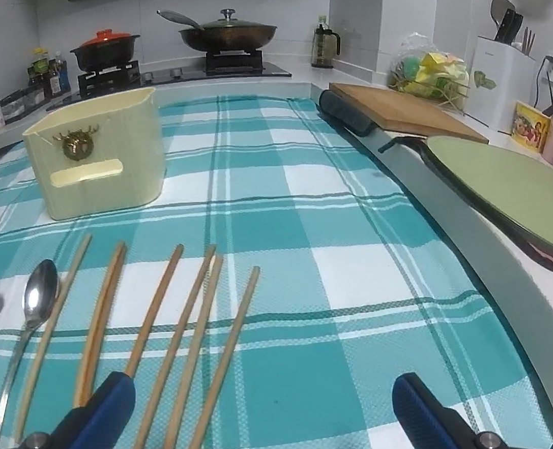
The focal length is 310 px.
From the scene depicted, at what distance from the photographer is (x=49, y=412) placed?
143 millimetres

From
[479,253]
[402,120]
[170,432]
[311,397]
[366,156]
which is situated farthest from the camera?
[366,156]

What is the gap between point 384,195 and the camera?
0.392 m

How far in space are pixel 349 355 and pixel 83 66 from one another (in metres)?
1.145

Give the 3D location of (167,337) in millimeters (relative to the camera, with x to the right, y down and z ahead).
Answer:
(-80, 81, 207)

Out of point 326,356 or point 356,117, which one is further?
point 356,117

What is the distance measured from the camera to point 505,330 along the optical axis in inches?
8.28

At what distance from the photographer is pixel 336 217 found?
0.341 m

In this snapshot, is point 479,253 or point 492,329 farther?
point 479,253

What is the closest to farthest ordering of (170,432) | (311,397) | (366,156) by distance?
(170,432)
(311,397)
(366,156)

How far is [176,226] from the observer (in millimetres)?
320

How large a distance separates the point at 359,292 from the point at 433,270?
0.090 meters

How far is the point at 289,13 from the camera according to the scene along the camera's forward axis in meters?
1.117

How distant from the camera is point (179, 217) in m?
0.334

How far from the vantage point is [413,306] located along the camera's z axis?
0.238 m

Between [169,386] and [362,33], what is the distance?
43.50 inches

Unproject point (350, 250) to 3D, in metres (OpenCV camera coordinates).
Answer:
(0.071, 0.024, 0.295)

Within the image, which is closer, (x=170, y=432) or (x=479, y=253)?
(x=170, y=432)

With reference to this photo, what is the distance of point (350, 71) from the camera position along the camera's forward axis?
101.1cm

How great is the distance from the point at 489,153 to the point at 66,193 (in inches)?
22.66

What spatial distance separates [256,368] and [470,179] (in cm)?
28.2

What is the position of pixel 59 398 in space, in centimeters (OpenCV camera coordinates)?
(-15.3, 11.4, 15.4)

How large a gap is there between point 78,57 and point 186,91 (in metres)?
0.505
